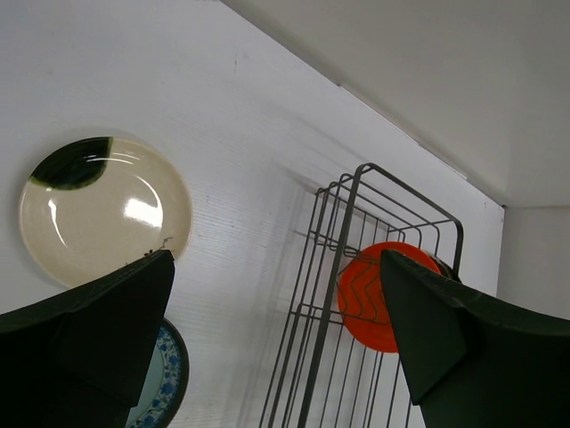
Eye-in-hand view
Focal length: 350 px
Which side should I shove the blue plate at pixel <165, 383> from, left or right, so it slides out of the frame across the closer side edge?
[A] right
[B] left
A
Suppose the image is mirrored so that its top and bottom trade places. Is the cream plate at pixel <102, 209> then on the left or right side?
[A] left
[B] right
A
